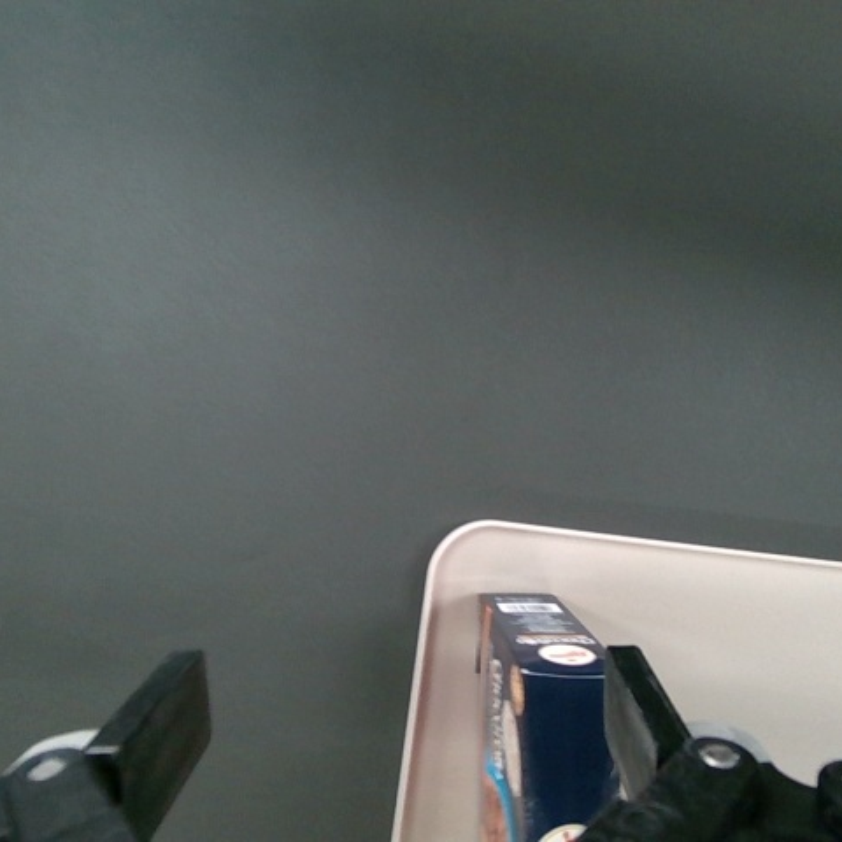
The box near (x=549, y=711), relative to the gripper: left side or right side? Looks like right.
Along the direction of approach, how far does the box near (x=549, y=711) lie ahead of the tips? Still 7.2 centimeters.
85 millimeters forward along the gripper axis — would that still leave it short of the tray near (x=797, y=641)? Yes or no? Yes
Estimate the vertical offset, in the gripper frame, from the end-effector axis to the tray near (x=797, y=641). The up/down offset of the tray near (x=797, y=641) from the tool axis, in the gripper's frame, is 10.5 centimeters down.
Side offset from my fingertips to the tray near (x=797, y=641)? Roughly 21.3 centimeters to the right for the tray near (x=797, y=641).
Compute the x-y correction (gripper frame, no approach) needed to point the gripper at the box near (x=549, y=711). The alignment correction needed for the box near (x=549, y=711) in the gripper's frame is 4.9 centimeters to the right and 6.2 centimeters down.
